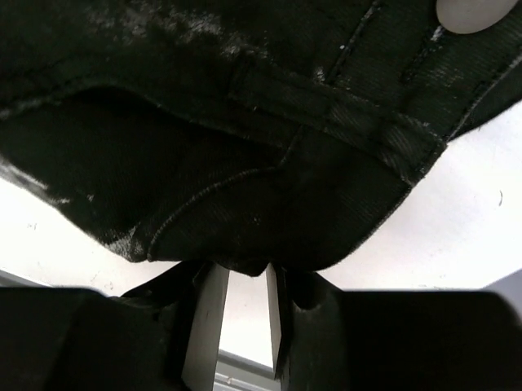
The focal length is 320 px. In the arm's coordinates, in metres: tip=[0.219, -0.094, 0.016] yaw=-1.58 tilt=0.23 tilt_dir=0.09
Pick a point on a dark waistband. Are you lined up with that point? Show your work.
Dark waistband: at (245, 122)
Going straight down, the gripper lands at: (248, 226)
Error right in the image ≈ 0.000 m
Error up in the image ≈ 0.060 m
Image right, in the arm's axes = (cos(yaw), sin(yaw)) = (cos(-1.58), sin(-1.58)) = (-0.009, -1.000)
Image up, in the arm's axes = (-sin(yaw), cos(yaw)) = (1.000, -0.009)
Move = error right × image right + error up × image up = 0.000 × (-0.009, -1.000) + 0.060 × (1.000, -0.009) = (0.060, -0.001) m
Goal = tip + move = (0.219, -0.094) + (0.060, -0.001) = (0.279, -0.095) m
Length of the move = √(0.060² + (-0.001)²) = 0.060 m
Lined up (within 0.02 m)? 0.060 ≥ 0.02, so no
